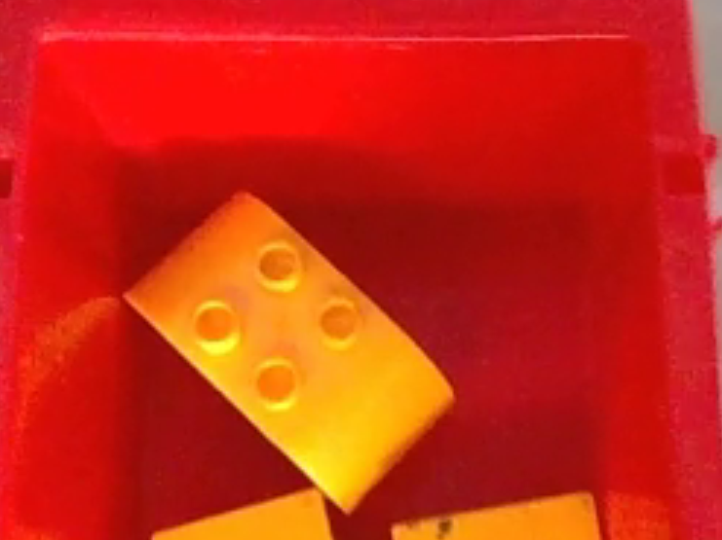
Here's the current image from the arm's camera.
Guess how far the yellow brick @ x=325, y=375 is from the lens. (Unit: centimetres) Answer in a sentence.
In camera coordinates, the yellow brick @ x=325, y=375 has a depth of 21.4 centimetres.
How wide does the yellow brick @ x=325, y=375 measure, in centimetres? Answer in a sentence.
The width of the yellow brick @ x=325, y=375 is 3.1 centimetres.
